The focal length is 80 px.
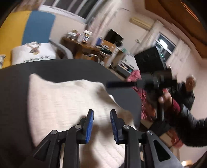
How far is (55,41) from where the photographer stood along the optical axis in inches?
28.83

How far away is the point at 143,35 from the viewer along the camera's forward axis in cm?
208.4

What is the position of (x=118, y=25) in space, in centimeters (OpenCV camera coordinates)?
(55.8, -213.9, 191.9)

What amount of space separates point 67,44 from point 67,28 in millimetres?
320

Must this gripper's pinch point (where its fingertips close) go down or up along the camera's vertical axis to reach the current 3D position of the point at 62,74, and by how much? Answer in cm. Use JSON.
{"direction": "up", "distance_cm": 10.9}

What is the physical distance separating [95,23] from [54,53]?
1.168m

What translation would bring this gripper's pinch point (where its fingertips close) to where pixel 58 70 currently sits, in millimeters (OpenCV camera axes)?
(-209, -134, 212)

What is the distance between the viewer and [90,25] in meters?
1.215

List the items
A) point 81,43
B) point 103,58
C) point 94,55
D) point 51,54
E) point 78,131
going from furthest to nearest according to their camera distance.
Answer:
point 103,58
point 94,55
point 81,43
point 51,54
point 78,131

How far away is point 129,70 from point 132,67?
0.153m

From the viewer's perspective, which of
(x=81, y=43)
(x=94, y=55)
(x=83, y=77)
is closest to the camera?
(x=83, y=77)

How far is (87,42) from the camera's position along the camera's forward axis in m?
1.228

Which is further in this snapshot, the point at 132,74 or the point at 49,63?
the point at 132,74

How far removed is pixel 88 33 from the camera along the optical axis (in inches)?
47.49

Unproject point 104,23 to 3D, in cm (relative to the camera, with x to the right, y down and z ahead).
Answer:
(5.6, -140.1, 123.6)

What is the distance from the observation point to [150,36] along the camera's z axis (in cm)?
188.7

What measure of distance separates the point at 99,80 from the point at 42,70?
31.1 centimetres

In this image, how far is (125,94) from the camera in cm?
47.8

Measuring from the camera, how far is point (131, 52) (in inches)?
99.44

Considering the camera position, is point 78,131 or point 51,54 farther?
point 51,54

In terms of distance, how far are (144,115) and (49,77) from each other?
1.061 metres

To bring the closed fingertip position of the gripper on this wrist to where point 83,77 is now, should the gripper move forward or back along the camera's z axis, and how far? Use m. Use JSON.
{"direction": "forward", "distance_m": 0.265}

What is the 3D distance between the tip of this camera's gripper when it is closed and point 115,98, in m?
0.268

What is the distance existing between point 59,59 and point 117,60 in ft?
8.430

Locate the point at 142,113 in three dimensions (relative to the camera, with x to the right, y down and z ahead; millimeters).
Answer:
(531, 299, 902)

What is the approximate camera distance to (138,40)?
7.356ft

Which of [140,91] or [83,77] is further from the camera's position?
[140,91]
